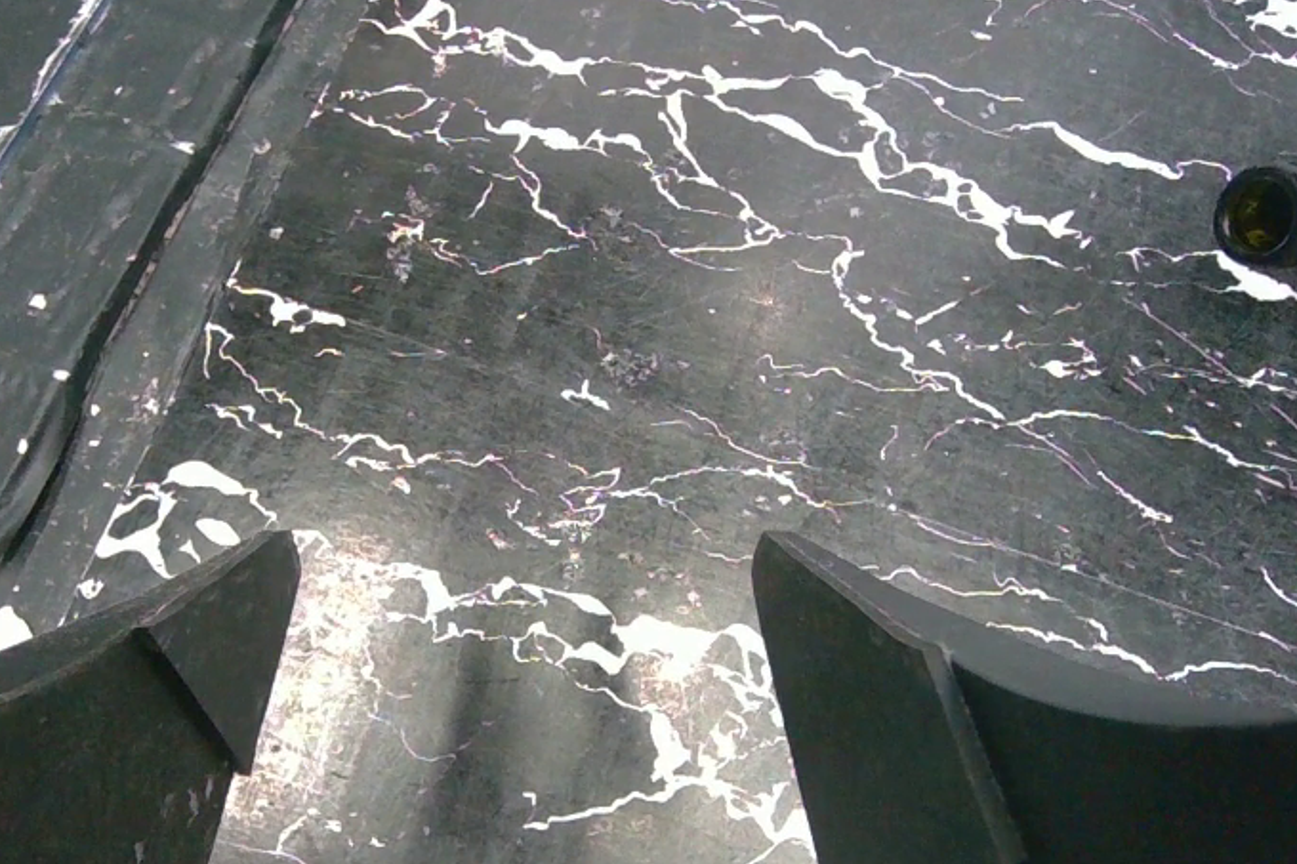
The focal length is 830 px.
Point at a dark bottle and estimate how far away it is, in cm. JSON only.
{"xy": [1276, 222], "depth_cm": 20.8}
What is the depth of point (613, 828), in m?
0.242
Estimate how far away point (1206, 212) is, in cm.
30.2
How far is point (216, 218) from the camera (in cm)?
30.3
